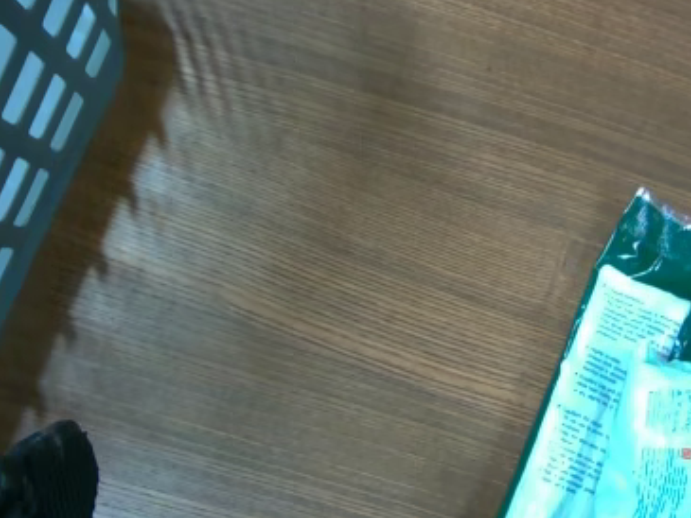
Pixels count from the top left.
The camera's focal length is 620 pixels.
Prompt: Find the distance between the point at (620, 78) and the camera. Roughly is fine.
Response: ~33 cm

Prompt: Find the distance between the point at (398, 182) and the camera. Roughly is fine.
Response: ~33 cm

Prompt: Find the distance between the point at (318, 413) and the camera. Roughly is fine.
Response: ~32 cm

Prompt: Find the distance between the point at (563, 36) and the camera. Roughly is fine.
Response: ~33 cm

